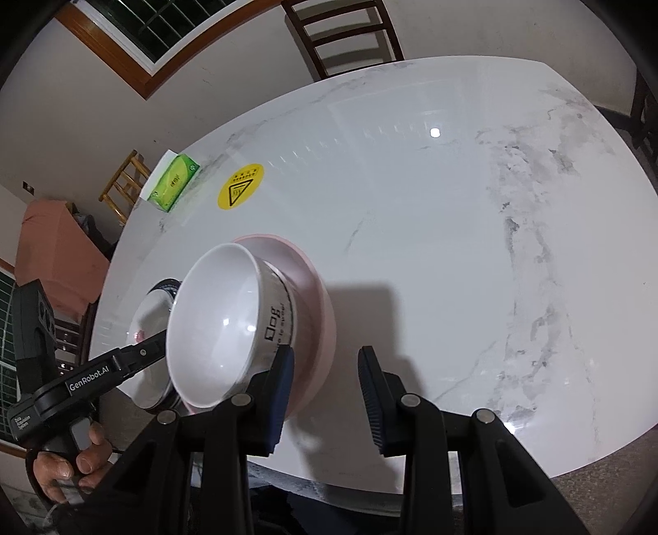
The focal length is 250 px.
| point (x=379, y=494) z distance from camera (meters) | 0.156 |
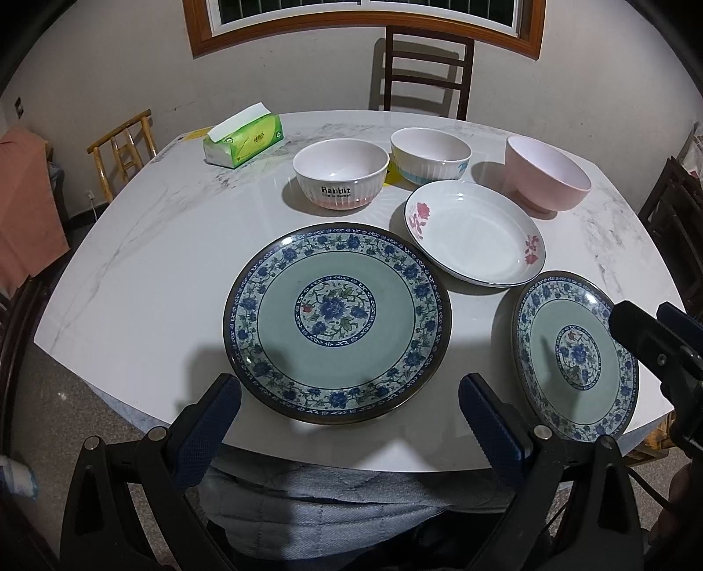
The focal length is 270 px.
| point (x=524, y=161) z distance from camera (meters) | 0.270 |
